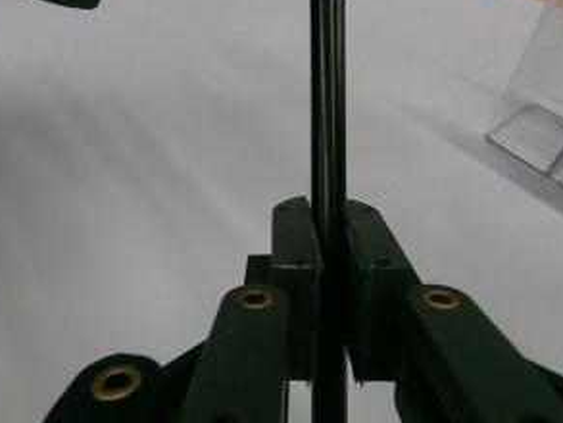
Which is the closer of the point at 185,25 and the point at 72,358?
the point at 72,358

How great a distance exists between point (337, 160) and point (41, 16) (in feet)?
1.232

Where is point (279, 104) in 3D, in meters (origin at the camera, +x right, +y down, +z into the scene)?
(-0.001, -0.070, 0.273)

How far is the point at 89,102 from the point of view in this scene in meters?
0.274

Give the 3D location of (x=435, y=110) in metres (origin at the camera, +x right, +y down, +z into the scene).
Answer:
(0.100, -0.066, 0.270)

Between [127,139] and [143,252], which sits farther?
[127,139]

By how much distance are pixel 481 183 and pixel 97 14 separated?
1.079 ft

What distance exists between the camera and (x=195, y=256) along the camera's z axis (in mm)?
200

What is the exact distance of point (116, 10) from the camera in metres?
0.355

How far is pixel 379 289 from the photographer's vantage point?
68 millimetres

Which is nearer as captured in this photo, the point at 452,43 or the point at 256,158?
the point at 256,158

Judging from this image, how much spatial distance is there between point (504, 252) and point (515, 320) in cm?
3.5

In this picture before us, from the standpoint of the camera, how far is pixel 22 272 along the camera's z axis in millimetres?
194

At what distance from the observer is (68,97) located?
27.8 centimetres

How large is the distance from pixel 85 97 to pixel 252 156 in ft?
0.418

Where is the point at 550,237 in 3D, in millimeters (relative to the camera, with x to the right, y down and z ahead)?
(134, 13, 206)

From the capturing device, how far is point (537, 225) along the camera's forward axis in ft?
0.691

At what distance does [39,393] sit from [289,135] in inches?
7.00

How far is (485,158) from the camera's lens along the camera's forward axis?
24.1 cm

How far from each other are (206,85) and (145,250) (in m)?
0.137

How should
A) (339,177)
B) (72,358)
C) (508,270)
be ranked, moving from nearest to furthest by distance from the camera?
(339,177) < (72,358) < (508,270)

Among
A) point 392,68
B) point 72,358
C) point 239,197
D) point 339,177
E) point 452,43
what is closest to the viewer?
point 339,177

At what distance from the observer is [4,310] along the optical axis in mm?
181
